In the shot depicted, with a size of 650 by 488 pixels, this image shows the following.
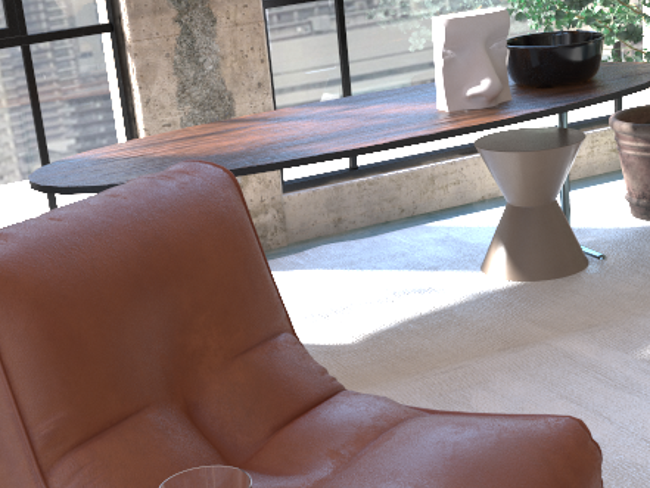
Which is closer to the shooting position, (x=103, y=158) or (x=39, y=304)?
(x=39, y=304)

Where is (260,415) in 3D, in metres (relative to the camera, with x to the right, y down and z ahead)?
(-0.11, 0.29, 2.19)

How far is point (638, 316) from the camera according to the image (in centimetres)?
352

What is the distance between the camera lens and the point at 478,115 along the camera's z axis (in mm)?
3676

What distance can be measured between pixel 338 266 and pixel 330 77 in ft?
2.43

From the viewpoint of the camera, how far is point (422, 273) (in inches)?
161

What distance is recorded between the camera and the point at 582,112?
5.09 metres

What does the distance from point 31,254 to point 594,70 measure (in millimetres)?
2403

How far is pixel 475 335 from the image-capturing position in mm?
3509

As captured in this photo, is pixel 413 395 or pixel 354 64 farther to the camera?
pixel 354 64

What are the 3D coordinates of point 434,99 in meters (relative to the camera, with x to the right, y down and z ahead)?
(0.33, -0.43, 3.98)

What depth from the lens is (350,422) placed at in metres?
2.18

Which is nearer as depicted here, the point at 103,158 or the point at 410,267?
the point at 103,158

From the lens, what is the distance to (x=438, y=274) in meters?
4.07

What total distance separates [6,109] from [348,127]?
1.16 metres

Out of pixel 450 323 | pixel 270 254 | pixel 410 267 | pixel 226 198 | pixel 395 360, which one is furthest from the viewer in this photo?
pixel 270 254

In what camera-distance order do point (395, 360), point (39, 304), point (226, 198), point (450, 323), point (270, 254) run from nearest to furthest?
point (39, 304) → point (226, 198) → point (395, 360) → point (450, 323) → point (270, 254)

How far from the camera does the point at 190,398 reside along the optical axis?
217cm

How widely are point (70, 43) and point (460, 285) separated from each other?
57.2 inches

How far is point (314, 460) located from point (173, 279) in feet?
1.24

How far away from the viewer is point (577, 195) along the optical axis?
4812 millimetres

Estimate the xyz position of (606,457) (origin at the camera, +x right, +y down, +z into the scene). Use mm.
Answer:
(597, 453, 2750)

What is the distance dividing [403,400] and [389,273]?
3.41 ft
